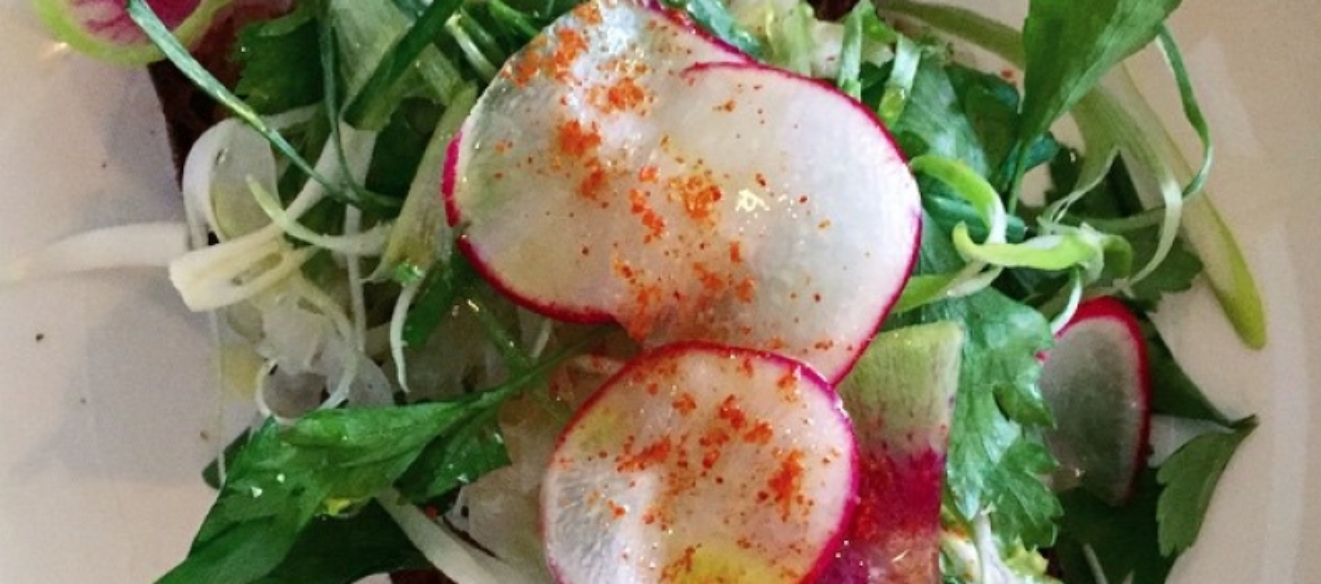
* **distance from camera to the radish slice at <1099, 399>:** 26.9 centimetres
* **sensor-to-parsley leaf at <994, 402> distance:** 23.7 centimetres
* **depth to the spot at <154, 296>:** 26.5 centimetres
